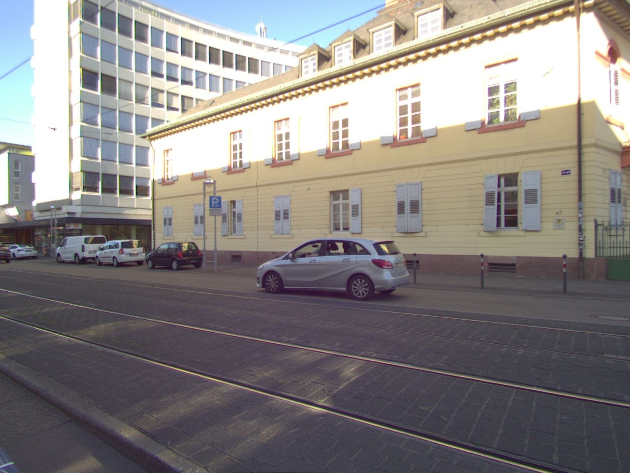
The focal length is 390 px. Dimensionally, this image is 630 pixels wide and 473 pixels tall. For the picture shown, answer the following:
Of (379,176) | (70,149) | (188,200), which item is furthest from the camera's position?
(70,149)

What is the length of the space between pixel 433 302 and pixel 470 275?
6615 millimetres

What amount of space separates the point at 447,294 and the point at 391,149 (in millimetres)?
8149

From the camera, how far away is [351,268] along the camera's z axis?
383 inches

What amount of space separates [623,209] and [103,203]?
38932 millimetres

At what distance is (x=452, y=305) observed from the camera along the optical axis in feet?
29.5

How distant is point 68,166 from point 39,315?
35.3 m

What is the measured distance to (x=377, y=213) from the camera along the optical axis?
17.7 meters

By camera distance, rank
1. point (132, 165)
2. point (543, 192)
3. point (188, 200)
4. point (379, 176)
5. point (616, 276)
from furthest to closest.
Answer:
point (132, 165) > point (188, 200) > point (379, 176) > point (543, 192) > point (616, 276)

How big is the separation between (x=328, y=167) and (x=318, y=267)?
9.85 metres

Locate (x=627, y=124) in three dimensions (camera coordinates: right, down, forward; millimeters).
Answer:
(11301, -3936, 15147)

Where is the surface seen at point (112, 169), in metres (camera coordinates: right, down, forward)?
(-20.33, -6.50, 38.01)

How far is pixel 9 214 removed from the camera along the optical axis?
49.8 m

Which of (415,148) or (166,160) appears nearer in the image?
(415,148)

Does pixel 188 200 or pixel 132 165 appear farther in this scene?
pixel 132 165

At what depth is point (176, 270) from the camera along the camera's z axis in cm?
1980

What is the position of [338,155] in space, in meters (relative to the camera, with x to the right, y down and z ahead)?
(1.08, -3.75, 18.77)

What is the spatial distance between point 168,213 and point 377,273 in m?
21.2

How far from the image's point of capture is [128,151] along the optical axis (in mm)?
39445

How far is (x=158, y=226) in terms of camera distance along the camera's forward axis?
27.6 meters

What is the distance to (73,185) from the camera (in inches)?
1444

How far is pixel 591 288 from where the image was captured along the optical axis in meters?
11.6

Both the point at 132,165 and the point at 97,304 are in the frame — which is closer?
the point at 97,304
